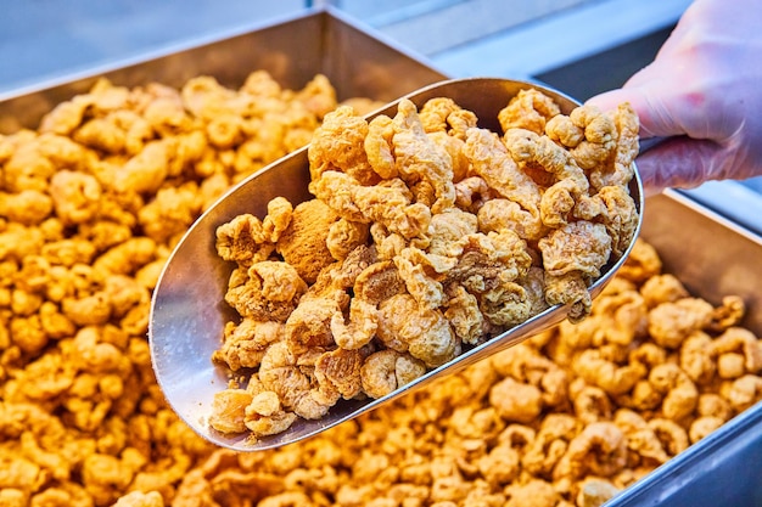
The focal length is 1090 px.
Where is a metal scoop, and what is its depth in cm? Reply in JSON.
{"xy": [207, 282], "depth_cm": 47.2}
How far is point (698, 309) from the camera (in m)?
0.574
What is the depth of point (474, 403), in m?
0.561
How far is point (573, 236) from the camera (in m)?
0.442
